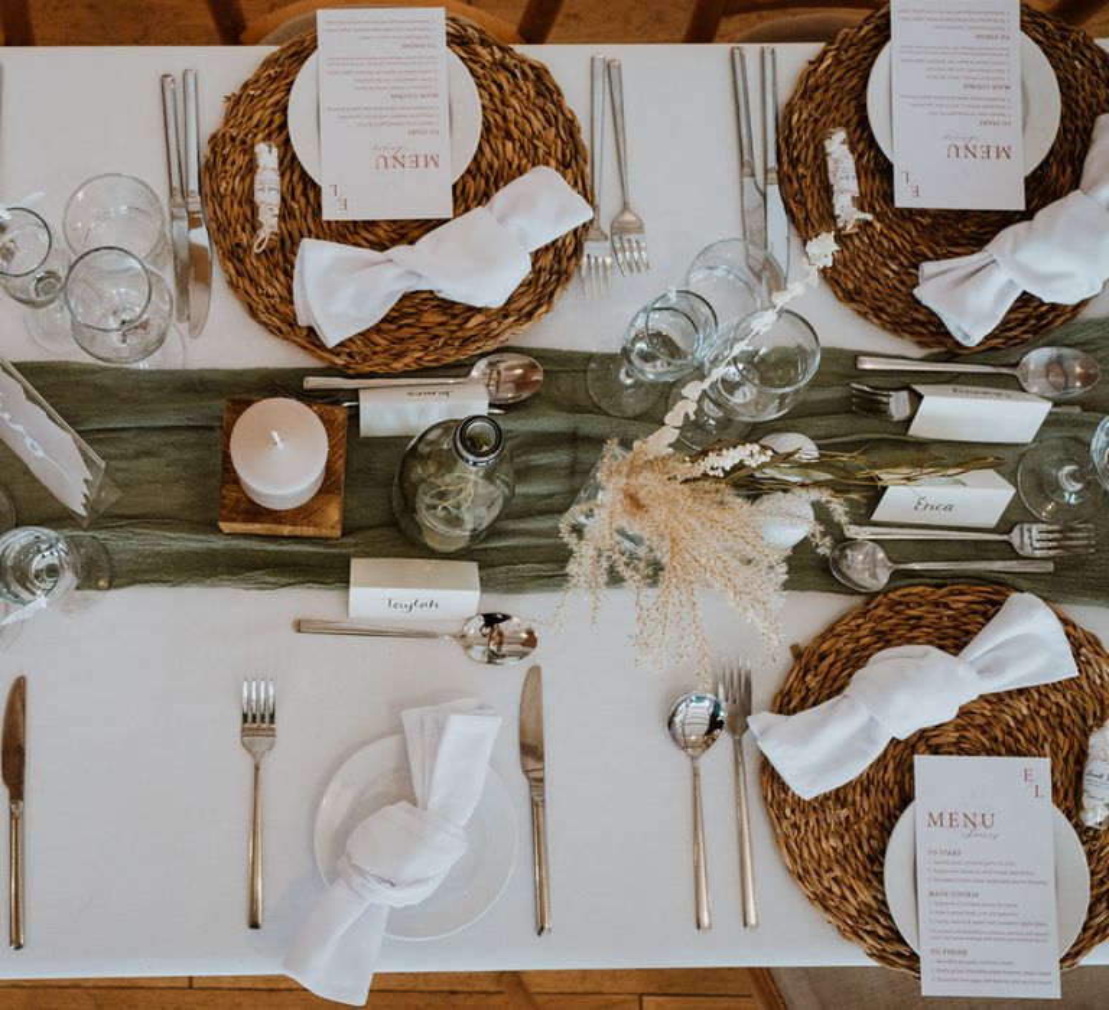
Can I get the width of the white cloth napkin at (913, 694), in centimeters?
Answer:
approximately 6.6 centimeters
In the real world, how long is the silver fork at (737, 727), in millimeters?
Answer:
approximately 213 millimeters
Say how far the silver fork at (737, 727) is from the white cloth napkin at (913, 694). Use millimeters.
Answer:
approximately 141 millimeters
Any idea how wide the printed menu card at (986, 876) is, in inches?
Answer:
approximately 4.1 inches
